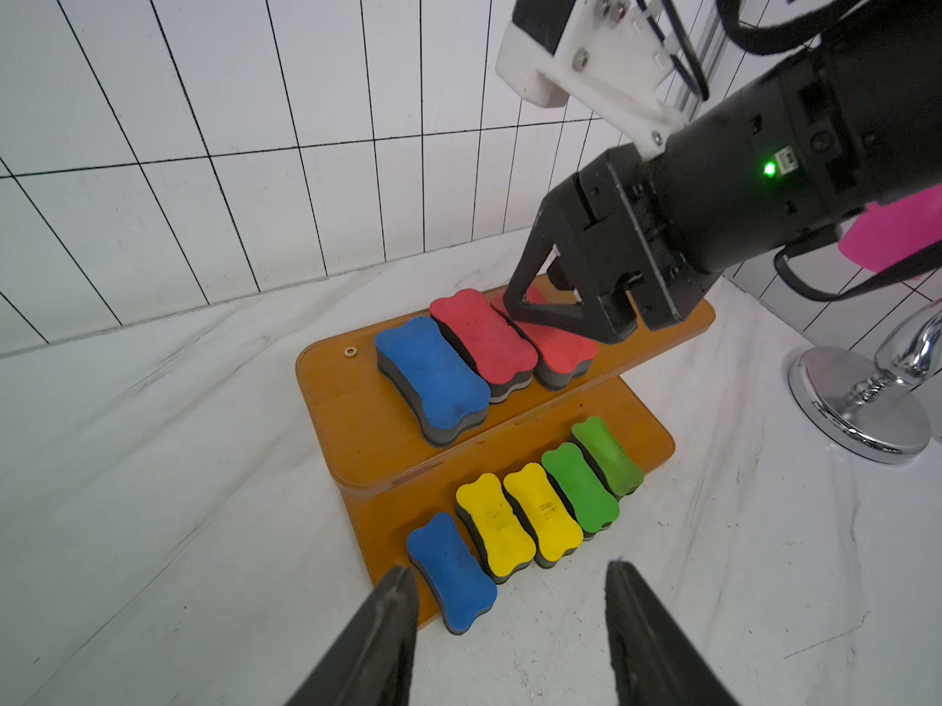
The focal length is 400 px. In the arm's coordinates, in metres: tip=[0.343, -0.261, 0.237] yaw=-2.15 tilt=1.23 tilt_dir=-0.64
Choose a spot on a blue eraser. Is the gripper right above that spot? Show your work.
Blue eraser: at (463, 586)
Going straight down, the gripper lands at: (444, 688)
Gap right in the picture ≈ 0.007 m
Gap up in the picture ≈ 0.048 m
Picture right, in the arm's axes = (cos(yaw), sin(yaw)) = (cos(-2.15), sin(-2.15)) = (-0.547, -0.837)
Picture up, in the arm's axes = (-sin(yaw), cos(yaw)) = (0.837, -0.547)
Move = gap right × picture right + gap up × picture up = 0.007 × (-0.547, -0.837) + 0.048 × (0.837, -0.547) = (0.036, -0.032) m
Goal = tip + move = (0.343, -0.261) + (0.036, -0.032) = (0.379, -0.293) m
Distance to move = √(0.036² + (-0.032)²) = 0.048 m
Lined up (within 0.02 m)? 0.048 ≥ 0.02, so no
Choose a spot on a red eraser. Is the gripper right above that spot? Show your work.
Red eraser: at (498, 354)
Going straight down, the gripper lands at: (444, 688)
Gap right in the picture ≈ 0.009 m
Gap up in the picture ≈ 0.125 m
Picture right, in the arm's axes = (cos(yaw), sin(yaw)) = (cos(-2.15), sin(-2.15)) = (-0.547, -0.837)
Picture up, in the arm's axes = (-sin(yaw), cos(yaw)) = (0.837, -0.547)
Move = gap right × picture right + gap up × picture up = 0.009 × (-0.547, -0.837) + 0.125 × (0.837, -0.547) = (0.100, -0.076) m
Goal = tip + move = (0.343, -0.261) + (0.100, -0.076) = (0.443, -0.337) m
Distance to move = √(0.100² + (-0.076)²) = 0.126 m
Lined up (within 0.02 m)? 0.126 ≥ 0.02, so no
